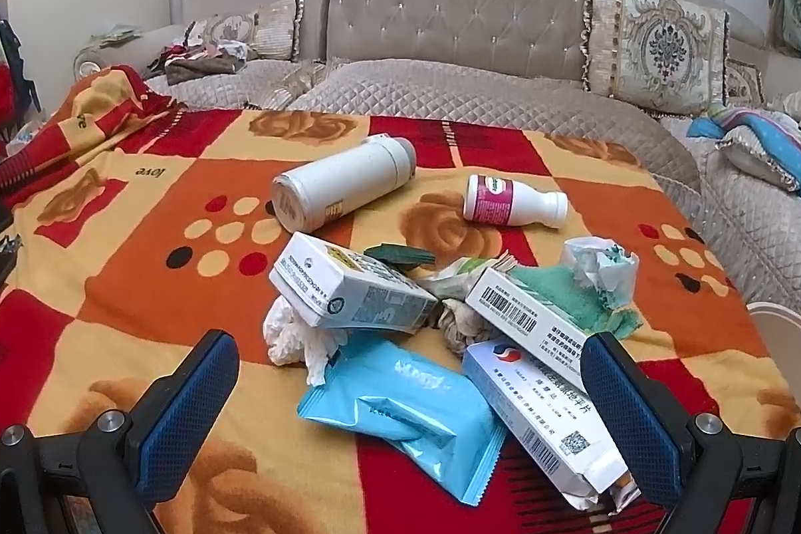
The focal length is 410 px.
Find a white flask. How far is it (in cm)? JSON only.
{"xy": [310, 196], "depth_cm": 37.2}
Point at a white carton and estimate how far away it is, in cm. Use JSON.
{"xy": [336, 286], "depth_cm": 20.7}
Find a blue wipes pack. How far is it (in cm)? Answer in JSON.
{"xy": [383, 392], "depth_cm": 22.9}
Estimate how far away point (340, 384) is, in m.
0.232
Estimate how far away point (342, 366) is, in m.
0.248
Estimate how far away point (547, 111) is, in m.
1.199
